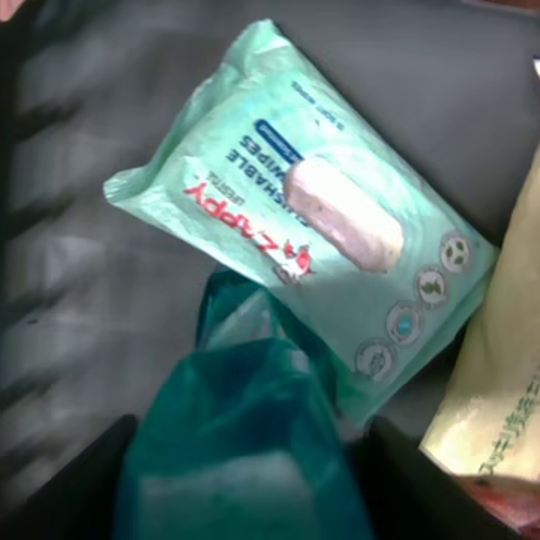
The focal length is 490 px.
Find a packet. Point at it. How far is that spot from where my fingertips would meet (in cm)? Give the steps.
Where the fingertips would meet: at (241, 443), depth: about 9.5 cm
Packet: at (275, 182), depth: about 15.1 cm
Ahead = object depth - fingertip depth = 15.1 - 9.5 = 5.6 cm
Right of the fingertips: about 1.0 cm
Down from the fingertips: about -6.1 cm
Straight-line distance = sqrt(ahead^2 + right^2 + down^2) = sqrt(5.6^2 + 1.0^2 + (-6.1)^2) = 8.3 cm
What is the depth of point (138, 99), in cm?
17.7
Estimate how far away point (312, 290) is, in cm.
15.3
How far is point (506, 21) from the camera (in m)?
0.165
